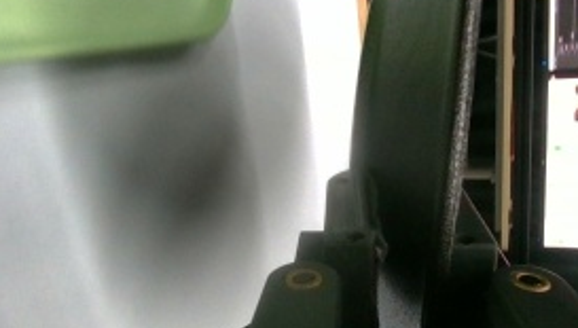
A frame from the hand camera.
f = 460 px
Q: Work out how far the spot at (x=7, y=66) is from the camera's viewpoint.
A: 0.151 m
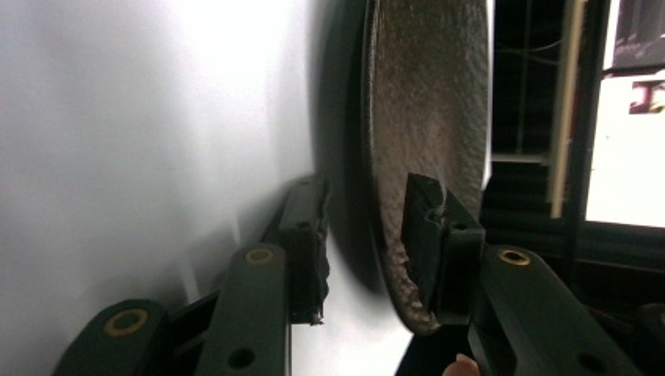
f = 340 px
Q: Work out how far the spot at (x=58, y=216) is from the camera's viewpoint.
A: 0.061 m
